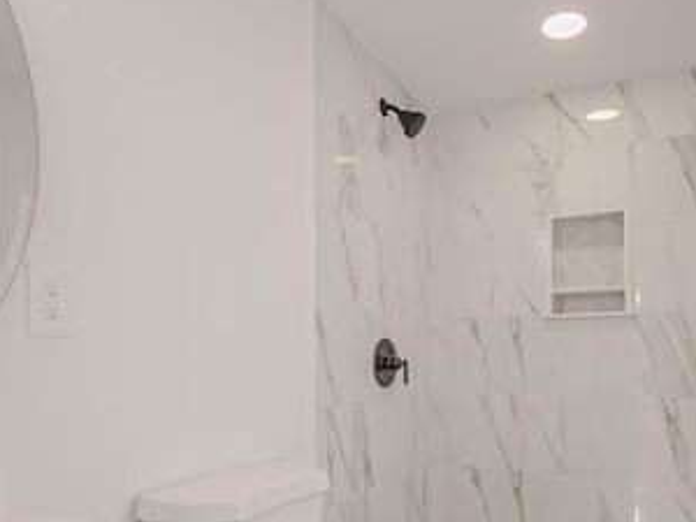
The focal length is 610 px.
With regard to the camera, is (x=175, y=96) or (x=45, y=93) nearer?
(x=45, y=93)

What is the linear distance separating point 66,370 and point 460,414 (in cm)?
176

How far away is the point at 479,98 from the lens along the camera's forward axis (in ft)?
8.62

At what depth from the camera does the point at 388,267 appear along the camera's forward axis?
2333 millimetres

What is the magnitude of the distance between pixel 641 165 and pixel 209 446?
1881mm

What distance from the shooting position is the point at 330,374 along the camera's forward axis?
1908 mm

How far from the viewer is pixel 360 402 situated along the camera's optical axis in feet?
6.75

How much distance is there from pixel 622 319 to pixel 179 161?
169 cm

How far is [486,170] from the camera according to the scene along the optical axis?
2.64 m

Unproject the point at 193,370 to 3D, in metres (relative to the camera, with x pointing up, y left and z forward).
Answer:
(-0.26, 0.35, 1.42)

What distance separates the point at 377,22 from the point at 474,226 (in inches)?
35.4

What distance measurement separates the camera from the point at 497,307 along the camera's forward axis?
2.51 meters

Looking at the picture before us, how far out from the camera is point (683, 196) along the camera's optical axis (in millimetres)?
2213

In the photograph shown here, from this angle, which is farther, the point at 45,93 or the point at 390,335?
the point at 390,335

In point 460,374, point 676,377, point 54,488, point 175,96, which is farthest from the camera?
point 460,374

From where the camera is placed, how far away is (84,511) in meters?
1.14

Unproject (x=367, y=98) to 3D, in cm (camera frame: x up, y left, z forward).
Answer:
(57, -8, 232)

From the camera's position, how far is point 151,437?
129cm

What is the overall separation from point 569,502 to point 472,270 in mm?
1036

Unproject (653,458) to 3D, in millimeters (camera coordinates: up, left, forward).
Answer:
(-744, -1153, 2112)

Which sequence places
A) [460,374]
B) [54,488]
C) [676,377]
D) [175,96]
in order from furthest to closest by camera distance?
1. [460,374]
2. [676,377]
3. [175,96]
4. [54,488]

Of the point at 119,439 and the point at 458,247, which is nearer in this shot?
the point at 119,439

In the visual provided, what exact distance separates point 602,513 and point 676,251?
1040 millimetres
